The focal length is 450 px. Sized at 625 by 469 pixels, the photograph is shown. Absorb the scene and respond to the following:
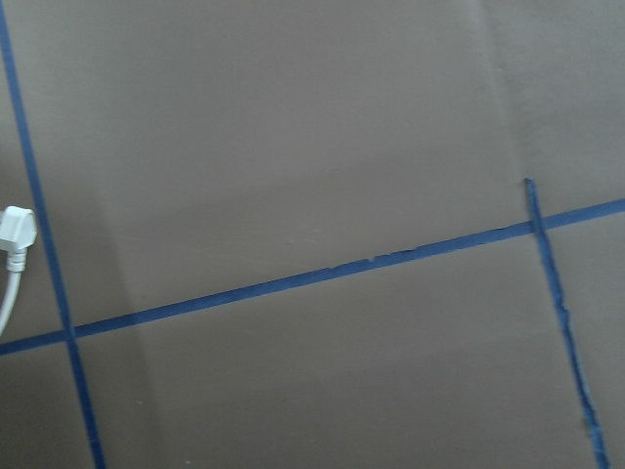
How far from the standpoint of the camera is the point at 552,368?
354 millimetres

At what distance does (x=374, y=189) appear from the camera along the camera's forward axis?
37.1 centimetres

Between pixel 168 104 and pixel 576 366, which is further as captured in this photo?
pixel 168 104

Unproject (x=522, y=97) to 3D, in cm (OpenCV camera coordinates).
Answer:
(16.7, -11.2, 36.2)

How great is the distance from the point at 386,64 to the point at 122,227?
0.855 ft

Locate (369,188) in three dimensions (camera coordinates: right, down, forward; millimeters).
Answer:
(46, -40, 371)

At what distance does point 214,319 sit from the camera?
1.249 ft

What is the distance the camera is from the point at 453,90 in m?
0.37

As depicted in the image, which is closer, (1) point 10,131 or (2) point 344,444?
(2) point 344,444

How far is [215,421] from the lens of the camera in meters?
0.38

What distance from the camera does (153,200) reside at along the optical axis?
388mm

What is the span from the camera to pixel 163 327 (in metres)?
0.39

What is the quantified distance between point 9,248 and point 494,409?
413 millimetres

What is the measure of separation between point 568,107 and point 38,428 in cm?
51.7

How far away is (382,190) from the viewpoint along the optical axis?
0.37m

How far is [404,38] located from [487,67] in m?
0.07

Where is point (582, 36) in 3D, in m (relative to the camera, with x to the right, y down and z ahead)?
(0.214, -0.159, 0.358)

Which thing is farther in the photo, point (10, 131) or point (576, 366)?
point (10, 131)

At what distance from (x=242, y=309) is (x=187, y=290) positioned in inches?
1.98

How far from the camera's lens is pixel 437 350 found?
36.3cm

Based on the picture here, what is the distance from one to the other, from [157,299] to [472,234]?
10.46 inches
